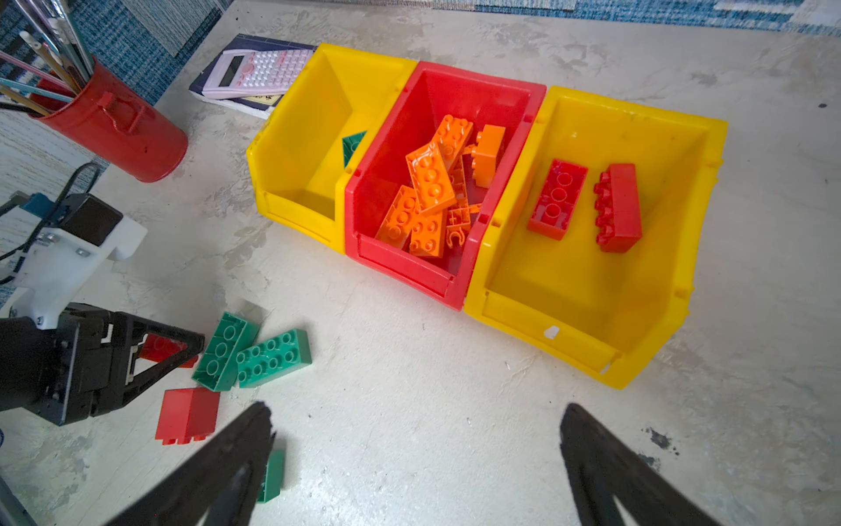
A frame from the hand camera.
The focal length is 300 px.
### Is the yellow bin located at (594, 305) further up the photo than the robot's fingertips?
yes

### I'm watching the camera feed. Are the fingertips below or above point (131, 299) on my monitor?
below

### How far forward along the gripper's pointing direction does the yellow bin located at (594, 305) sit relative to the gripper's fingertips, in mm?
141 mm

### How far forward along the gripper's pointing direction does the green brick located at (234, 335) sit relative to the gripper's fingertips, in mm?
168 mm

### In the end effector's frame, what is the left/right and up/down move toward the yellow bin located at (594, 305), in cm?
15.1 cm right, 5.6 cm down

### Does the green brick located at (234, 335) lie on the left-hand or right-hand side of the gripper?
left

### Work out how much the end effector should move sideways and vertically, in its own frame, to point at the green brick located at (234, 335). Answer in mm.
174 mm left, 105 mm down

